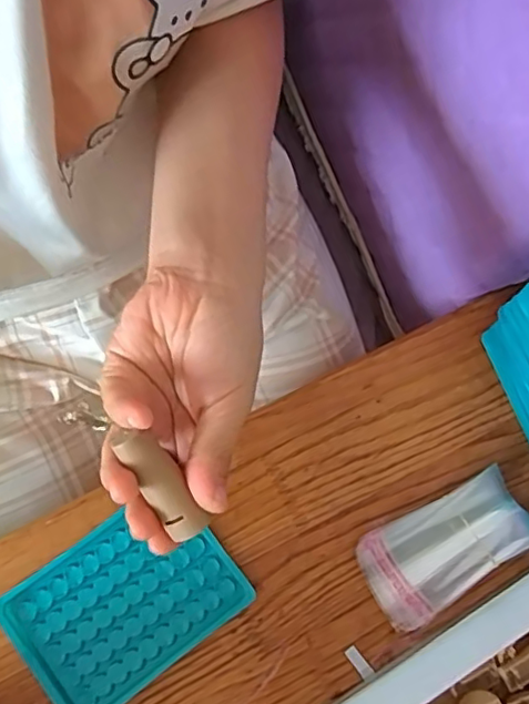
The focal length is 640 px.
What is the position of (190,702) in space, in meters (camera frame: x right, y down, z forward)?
(-0.045, 0.213, 0.371)

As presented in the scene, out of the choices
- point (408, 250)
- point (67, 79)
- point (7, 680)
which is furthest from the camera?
point (408, 250)

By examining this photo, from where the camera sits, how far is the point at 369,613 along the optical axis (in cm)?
39.2

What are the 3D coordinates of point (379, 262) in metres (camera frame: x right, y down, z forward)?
(0.097, -0.073, 0.545)

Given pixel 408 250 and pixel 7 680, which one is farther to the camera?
pixel 408 250

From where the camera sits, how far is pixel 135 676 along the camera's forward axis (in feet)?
1.216

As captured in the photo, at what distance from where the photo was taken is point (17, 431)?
0.437 metres

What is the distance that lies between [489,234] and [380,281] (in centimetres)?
15.7

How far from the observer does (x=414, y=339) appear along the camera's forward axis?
0.439m

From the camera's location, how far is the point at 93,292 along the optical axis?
0.424m

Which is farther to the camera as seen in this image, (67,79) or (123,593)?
(123,593)

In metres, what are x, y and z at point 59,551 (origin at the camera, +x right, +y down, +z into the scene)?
(-0.129, 0.126, 0.391)

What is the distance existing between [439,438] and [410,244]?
15.0 centimetres

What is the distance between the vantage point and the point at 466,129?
391mm

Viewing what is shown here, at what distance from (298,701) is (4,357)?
29.7cm

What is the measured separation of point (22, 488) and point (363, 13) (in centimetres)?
39.5

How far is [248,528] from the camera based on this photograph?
40.2 centimetres

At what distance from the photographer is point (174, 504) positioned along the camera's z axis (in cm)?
25.4

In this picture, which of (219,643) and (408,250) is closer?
(219,643)

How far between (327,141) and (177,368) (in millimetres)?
337

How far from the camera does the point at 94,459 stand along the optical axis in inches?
18.19

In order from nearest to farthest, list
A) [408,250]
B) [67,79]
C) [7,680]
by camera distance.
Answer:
[67,79], [7,680], [408,250]

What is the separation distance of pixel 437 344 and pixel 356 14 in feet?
0.753
